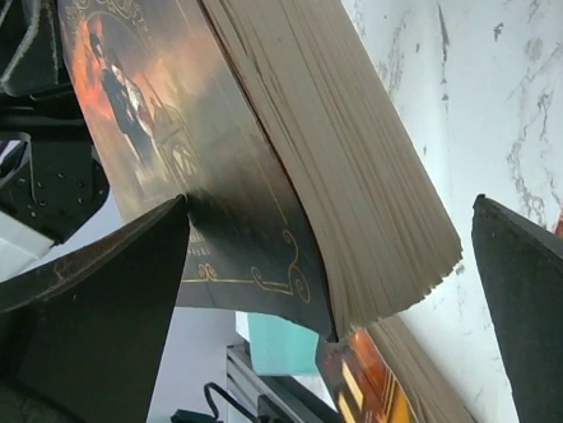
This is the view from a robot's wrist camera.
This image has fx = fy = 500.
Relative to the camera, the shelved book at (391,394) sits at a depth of 35 cm.
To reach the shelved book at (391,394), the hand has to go right.
